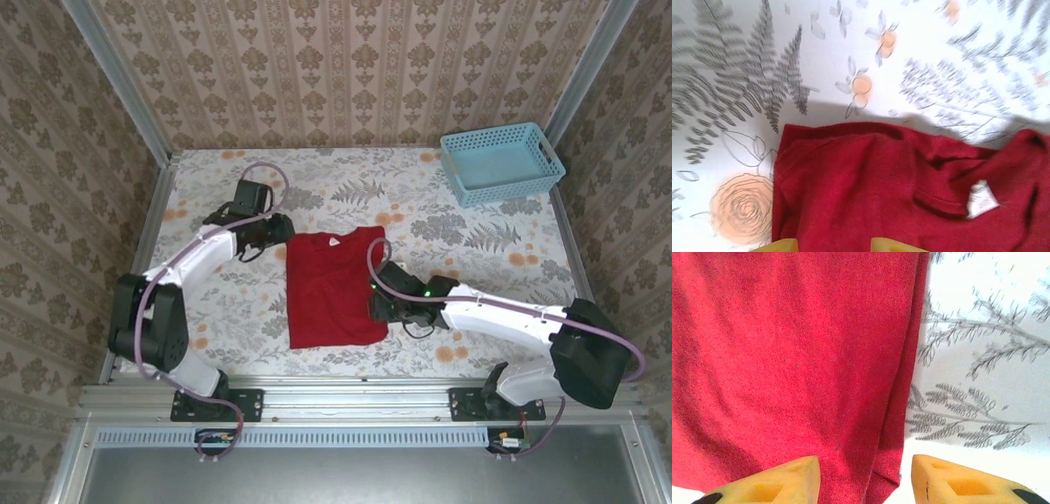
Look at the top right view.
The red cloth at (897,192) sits 14.1 cm from the camera.
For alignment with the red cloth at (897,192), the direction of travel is right.
